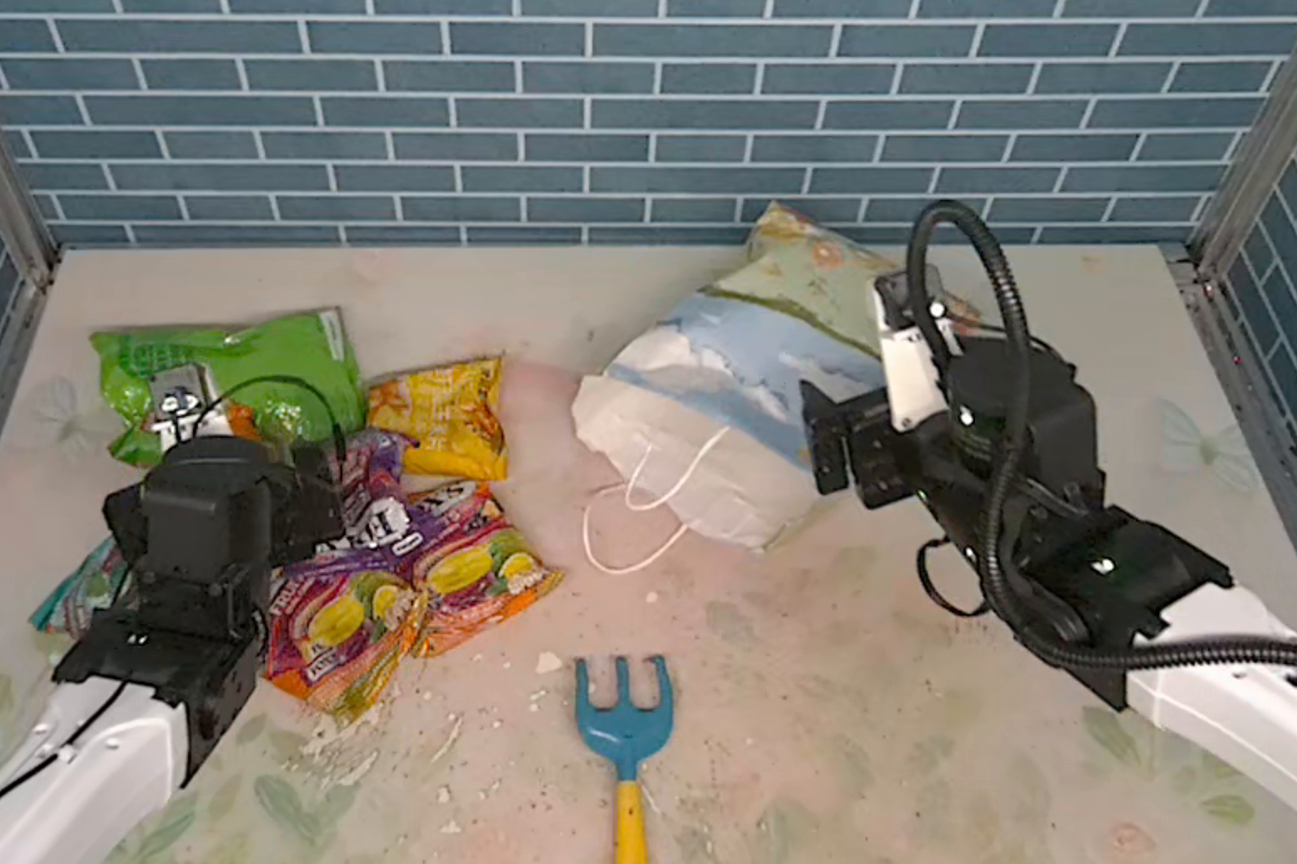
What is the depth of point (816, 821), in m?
0.879
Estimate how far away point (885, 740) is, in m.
0.915
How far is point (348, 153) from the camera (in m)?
1.207
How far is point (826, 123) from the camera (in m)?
1.164
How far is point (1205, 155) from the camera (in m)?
1.198
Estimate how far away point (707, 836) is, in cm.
87.3
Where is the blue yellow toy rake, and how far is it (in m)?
(628, 733), 0.898 m
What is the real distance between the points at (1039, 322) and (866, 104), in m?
0.278
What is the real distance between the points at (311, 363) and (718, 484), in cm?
37.6
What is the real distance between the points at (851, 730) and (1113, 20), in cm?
65.2
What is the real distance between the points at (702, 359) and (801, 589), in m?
0.202
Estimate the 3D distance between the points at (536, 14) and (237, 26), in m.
0.264
